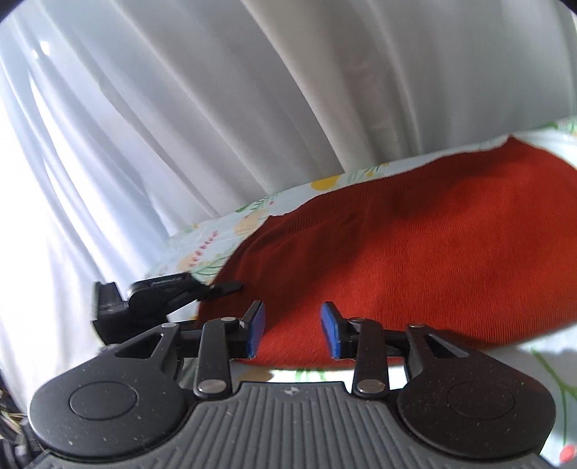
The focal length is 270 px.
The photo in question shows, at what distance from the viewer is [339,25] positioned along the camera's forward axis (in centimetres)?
28.5

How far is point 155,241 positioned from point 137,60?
54.0 centimetres

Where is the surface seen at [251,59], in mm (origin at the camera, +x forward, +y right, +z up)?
(349, -67, 297)

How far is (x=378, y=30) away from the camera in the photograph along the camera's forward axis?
0.896ft

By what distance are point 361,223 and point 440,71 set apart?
0.27m

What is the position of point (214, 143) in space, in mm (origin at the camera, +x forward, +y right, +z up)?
(502, -159, 208)

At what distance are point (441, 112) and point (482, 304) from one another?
12.77 inches

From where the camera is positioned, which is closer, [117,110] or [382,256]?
[382,256]

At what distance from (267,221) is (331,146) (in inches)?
6.46

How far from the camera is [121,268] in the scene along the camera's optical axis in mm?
693

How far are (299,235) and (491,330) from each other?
261mm

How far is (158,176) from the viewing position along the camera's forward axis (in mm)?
613

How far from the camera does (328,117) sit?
0.37 m

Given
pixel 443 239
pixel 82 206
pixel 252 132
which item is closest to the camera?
pixel 443 239

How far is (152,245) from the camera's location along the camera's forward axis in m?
0.76

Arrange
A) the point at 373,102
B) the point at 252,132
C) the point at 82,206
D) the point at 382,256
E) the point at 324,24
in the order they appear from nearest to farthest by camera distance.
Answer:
the point at 382,256 < the point at 324,24 < the point at 373,102 < the point at 252,132 < the point at 82,206

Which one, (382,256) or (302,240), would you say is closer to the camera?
(382,256)

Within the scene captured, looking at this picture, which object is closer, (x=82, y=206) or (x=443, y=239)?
(x=443, y=239)

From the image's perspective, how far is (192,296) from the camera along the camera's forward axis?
292 mm

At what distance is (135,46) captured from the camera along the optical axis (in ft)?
1.15

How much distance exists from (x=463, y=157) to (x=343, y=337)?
309 millimetres

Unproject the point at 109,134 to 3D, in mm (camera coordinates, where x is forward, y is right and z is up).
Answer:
(548, -492, 298)

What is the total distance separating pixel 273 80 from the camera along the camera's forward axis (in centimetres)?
37.3
